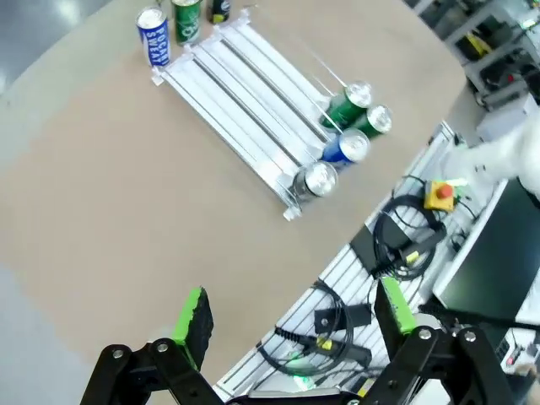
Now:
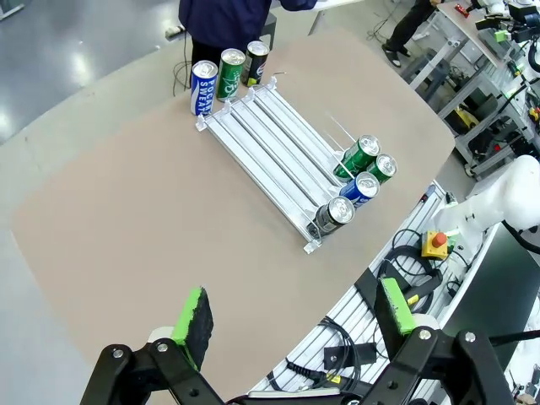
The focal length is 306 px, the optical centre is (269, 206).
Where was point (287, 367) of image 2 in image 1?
[275, 333]
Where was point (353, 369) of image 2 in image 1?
[345, 332]
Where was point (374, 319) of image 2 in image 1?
[369, 278]
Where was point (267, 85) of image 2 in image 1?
[238, 20]
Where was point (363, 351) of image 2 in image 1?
[356, 313]
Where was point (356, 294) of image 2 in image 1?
[349, 251]
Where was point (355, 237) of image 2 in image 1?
[345, 197]
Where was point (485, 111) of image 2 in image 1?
[499, 40]
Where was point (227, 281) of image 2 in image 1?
[198, 258]
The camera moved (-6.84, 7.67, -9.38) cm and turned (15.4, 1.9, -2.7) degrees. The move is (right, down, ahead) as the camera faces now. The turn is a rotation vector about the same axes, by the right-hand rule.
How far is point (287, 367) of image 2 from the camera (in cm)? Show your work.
Same point in image 1: (275, 333)
Lens distortion: too large to triangulate
Depth: about 66.5 cm
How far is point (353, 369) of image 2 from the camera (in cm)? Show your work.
Same point in image 1: (345, 332)
Lens distortion: too large to triangulate
Depth: about 68.4 cm
